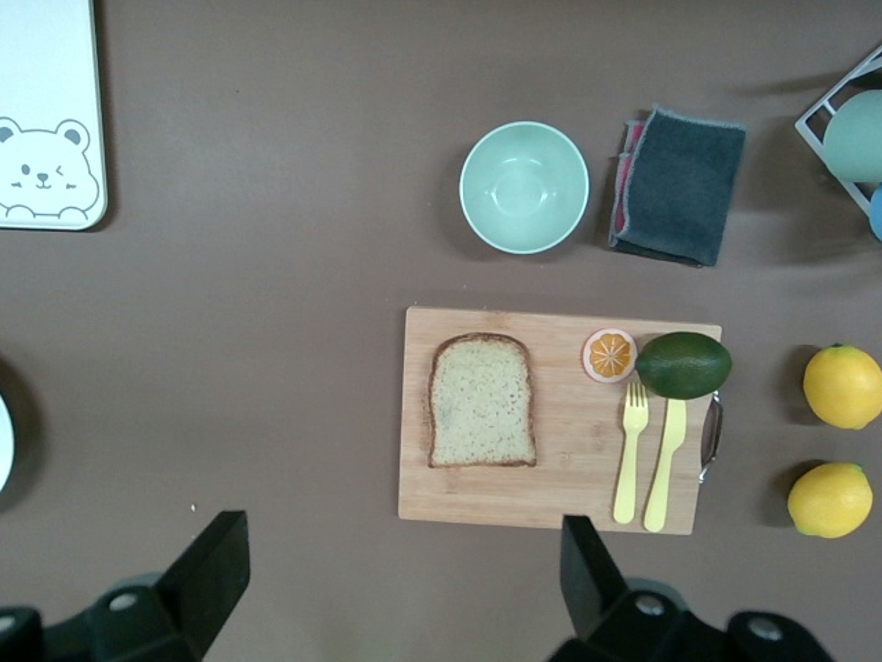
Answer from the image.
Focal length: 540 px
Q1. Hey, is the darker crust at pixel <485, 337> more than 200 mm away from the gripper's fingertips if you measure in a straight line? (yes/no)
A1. Yes.

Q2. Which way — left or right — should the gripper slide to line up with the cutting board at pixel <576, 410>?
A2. right

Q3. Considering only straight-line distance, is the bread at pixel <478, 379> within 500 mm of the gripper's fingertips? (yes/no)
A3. Yes.

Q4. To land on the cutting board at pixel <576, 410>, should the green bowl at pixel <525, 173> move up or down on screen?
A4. down

